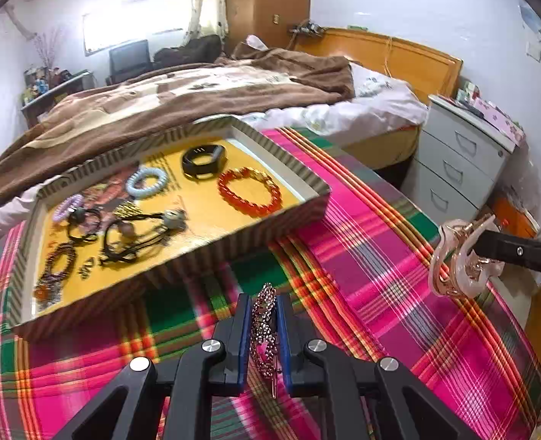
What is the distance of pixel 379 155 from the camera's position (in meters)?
0.817

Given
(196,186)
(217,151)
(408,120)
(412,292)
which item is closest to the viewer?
(412,292)

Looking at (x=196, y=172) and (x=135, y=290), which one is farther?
(x=196, y=172)

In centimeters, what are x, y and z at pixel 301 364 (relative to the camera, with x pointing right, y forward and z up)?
(1.1, 6.9, -4.9)

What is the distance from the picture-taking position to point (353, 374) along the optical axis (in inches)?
2.33

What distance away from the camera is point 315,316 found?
0.158 m

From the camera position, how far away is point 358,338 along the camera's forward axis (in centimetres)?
14.4

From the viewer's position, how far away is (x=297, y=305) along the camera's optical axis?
6.48 inches

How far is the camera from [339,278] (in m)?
0.182

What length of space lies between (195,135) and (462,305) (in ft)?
1.317

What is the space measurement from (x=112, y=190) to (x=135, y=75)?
7.852 feet

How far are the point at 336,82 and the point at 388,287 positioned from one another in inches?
41.16

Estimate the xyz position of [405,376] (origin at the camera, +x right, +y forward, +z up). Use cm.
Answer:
(4.3, 5.3, -4.8)

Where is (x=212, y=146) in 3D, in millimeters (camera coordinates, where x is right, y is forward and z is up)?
(-78, 301, 100)

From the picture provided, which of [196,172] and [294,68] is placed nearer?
[196,172]

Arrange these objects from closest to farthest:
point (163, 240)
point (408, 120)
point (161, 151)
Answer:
point (163, 240) → point (161, 151) → point (408, 120)

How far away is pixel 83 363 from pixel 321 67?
146.8 centimetres

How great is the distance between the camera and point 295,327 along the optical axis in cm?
8.7

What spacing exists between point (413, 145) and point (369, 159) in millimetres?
273

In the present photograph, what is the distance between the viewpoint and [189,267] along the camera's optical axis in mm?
164

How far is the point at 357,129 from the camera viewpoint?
2.259 ft

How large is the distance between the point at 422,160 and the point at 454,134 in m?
0.201

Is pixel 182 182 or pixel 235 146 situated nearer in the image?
pixel 182 182
